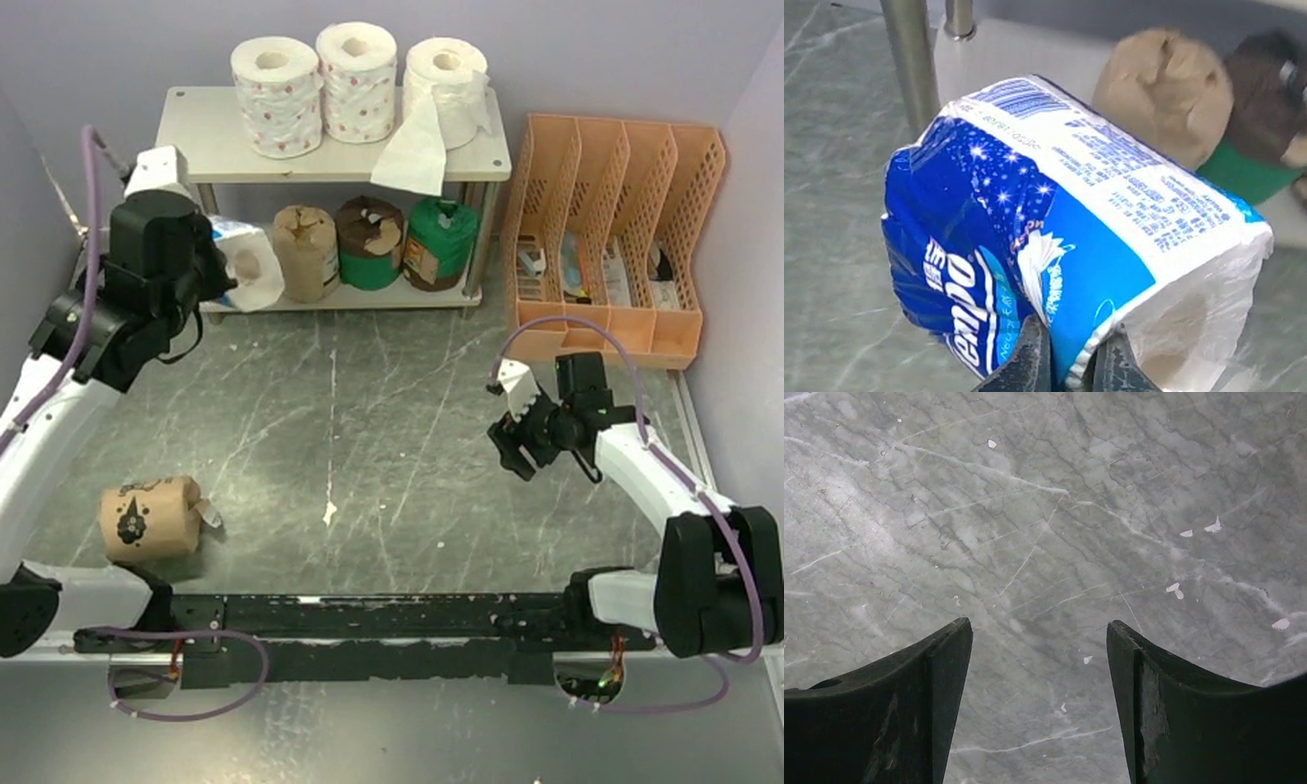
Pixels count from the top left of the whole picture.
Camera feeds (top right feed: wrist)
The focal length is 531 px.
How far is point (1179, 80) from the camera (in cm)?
39.4
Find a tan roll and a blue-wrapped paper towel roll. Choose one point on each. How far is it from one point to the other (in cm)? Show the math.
Tan roll: at (1168, 88), depth: about 39.4 cm
Blue-wrapped paper towel roll: at (1067, 230), depth: about 13.4 cm
Offset in the image plane: about 13.6 cm
Depth offset = 39.4 - 13.4 = 26.0 cm
Straight-line distance = sqrt(offset in the image plane^2 + depth offset^2) = sqrt(13.6^2 + 26.0^2) = 29.3 cm
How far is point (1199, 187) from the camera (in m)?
0.149
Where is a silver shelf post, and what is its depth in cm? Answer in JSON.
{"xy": [902, 20], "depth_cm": 28.2}
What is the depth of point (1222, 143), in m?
0.445
